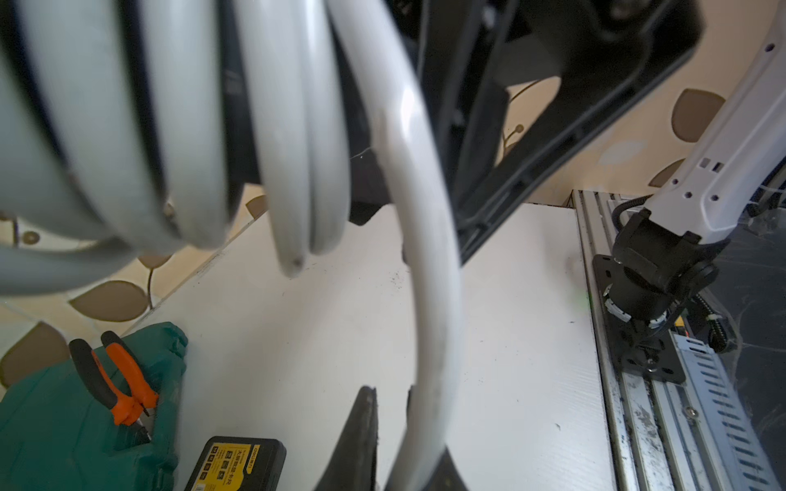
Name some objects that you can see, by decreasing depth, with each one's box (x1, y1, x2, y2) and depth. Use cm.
- orange black pliers: [69, 331, 159, 441], 30.6 cm
- black yellow box: [185, 436, 286, 491], 29.0 cm

